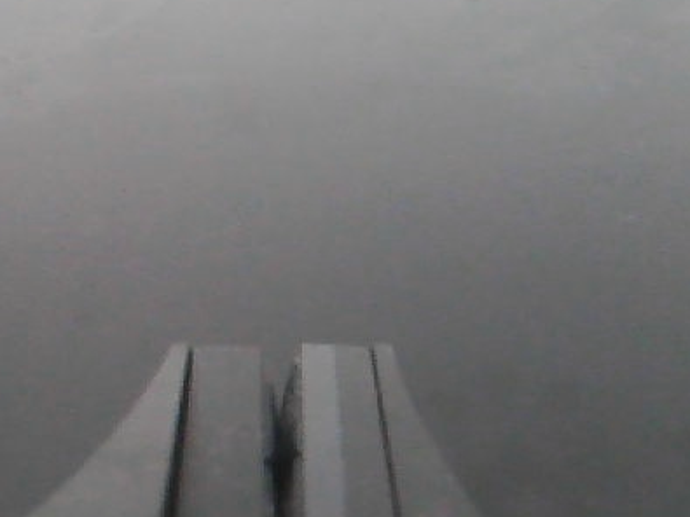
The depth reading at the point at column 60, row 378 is 11.8 inches.
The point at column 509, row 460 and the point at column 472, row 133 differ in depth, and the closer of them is the point at column 509, row 460.
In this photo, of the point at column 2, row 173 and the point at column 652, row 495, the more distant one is the point at column 2, row 173.
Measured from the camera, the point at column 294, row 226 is 14.4 inches away.
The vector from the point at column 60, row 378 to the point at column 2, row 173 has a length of 5.8 inches.
